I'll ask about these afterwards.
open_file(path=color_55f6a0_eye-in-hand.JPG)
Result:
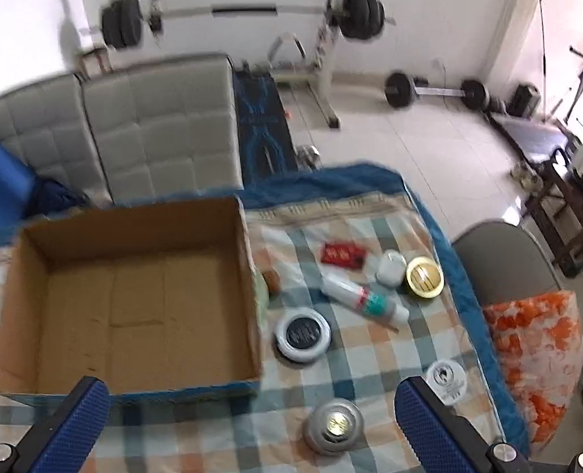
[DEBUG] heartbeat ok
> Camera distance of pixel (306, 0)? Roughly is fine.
Approx. 176 centimetres
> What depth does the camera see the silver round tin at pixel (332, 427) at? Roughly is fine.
Approx. 35 centimetres
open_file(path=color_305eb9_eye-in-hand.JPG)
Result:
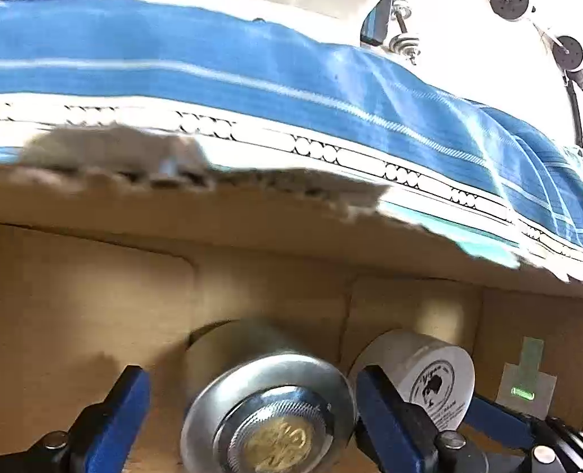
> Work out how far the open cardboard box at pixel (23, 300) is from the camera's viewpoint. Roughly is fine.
Approx. 11 centimetres
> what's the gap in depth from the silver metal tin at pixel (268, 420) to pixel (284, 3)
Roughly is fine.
Approx. 38 centimetres
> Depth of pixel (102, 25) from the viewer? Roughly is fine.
Approx. 12 centimetres
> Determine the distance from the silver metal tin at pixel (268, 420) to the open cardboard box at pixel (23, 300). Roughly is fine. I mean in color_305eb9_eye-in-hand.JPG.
Approx. 11 centimetres
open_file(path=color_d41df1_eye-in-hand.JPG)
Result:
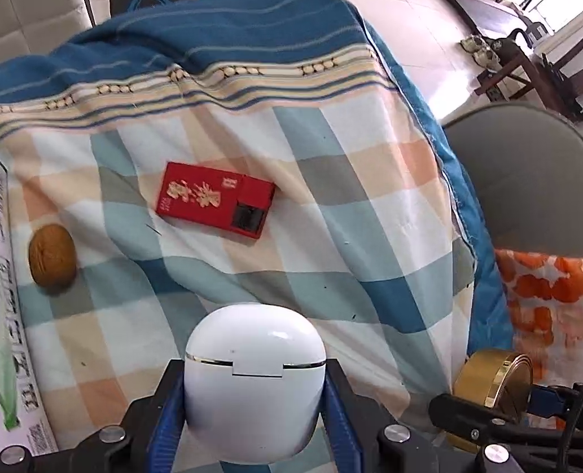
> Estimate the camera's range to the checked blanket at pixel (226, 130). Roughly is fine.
Approx. 22 centimetres
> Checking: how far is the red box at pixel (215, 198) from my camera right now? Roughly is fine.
Approx. 21 centimetres
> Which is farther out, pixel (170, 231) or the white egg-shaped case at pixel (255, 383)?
Pixel (170, 231)
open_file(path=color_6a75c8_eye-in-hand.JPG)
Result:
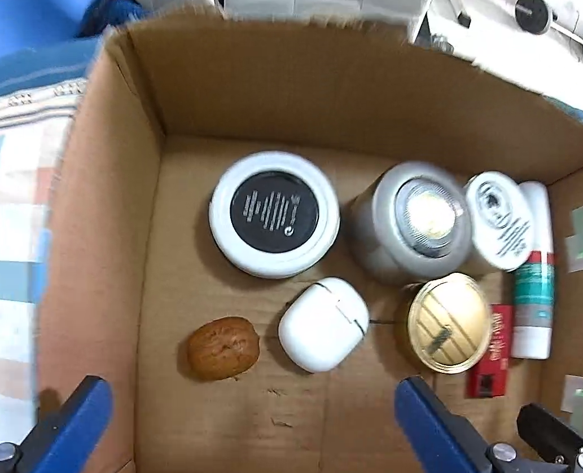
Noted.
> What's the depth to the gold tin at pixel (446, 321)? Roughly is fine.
Approx. 19 centimetres
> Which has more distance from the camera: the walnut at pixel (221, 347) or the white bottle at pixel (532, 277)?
The white bottle
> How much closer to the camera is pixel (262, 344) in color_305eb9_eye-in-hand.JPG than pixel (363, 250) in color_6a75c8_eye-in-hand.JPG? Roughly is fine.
8 centimetres
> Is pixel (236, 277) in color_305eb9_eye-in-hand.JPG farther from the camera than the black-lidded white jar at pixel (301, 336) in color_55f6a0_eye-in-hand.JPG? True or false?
False
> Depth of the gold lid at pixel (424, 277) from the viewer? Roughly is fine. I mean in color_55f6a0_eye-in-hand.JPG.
Approx. 51 centimetres
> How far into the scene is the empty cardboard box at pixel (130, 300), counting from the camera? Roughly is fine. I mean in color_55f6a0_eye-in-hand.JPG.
Approx. 45 centimetres
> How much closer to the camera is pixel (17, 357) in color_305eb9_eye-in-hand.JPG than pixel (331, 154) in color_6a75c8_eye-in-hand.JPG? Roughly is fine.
12 centimetres
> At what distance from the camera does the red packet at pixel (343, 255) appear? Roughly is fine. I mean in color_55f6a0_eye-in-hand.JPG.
Approx. 53 centimetres
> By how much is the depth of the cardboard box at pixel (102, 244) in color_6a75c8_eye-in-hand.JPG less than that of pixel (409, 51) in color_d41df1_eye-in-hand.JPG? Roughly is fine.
133 centimetres
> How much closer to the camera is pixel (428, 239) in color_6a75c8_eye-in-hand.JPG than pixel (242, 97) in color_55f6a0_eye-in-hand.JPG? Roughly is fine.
155 centimetres
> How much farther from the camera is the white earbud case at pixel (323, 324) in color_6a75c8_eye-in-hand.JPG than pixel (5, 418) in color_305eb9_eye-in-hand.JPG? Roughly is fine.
8 centimetres
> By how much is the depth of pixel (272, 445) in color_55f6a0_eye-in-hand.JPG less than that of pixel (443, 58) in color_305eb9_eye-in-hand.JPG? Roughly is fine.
82 centimetres
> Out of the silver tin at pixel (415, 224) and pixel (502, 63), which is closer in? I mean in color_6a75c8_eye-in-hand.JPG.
The silver tin at pixel (415, 224)
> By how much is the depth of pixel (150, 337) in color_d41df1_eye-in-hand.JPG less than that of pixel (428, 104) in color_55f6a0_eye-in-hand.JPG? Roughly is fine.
217 centimetres
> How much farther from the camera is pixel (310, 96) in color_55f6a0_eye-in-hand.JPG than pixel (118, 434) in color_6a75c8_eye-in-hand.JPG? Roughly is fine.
201 centimetres
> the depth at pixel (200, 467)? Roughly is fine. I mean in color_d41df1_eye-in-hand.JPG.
Approx. 18 centimetres
